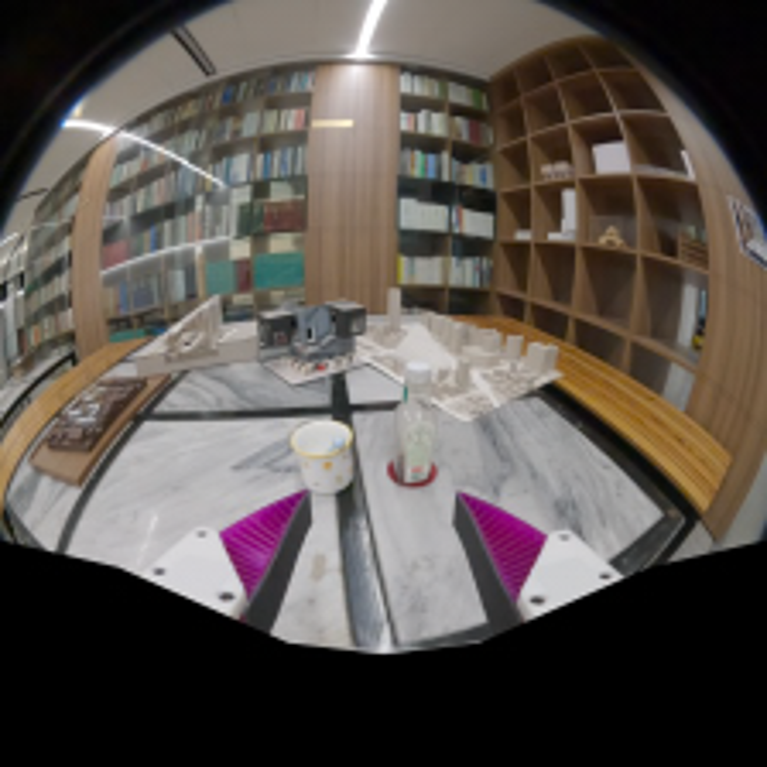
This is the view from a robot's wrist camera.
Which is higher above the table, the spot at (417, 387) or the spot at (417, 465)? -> The spot at (417, 387).
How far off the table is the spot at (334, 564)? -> About 0.0 inches.
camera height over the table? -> About 14.3 inches.
